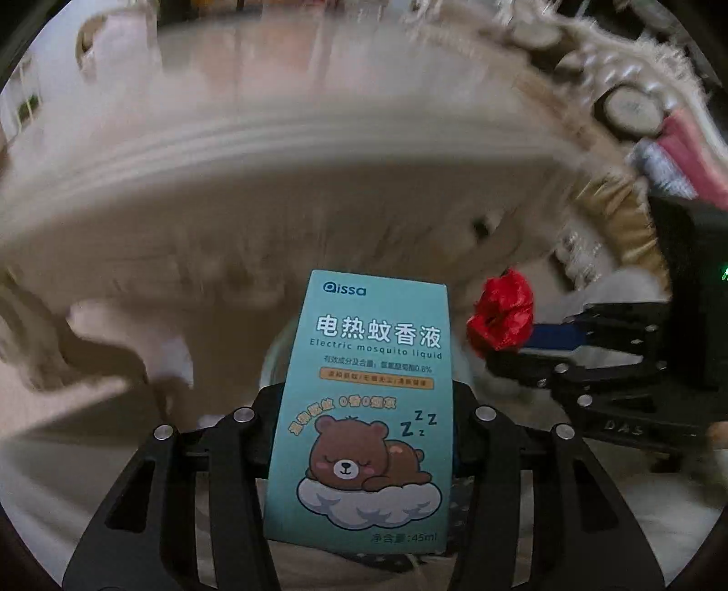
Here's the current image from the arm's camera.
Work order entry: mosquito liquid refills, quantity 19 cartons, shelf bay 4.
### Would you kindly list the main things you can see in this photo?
I can see a printed carton, a crumpled red object, black gripper parts, a pale piece of furniture with curved edges, and some fabric and cushions in the background.

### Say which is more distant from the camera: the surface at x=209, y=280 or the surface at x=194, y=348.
The surface at x=194, y=348, I'd say.

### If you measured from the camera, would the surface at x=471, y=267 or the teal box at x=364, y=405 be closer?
The nearer one is the teal box at x=364, y=405.

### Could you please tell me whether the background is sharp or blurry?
The background is rather blurry and hazy, especially towards the edges.

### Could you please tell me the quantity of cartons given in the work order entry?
19 cartons

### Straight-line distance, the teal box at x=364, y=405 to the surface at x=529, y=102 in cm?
The distance is about 34.4 cm.

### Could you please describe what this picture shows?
A black gripper holds a small printed carton with a sleeping cartoon bear on it, in front of pale, ornate furniture, while another black gripper on the right holds something red and crumpled.

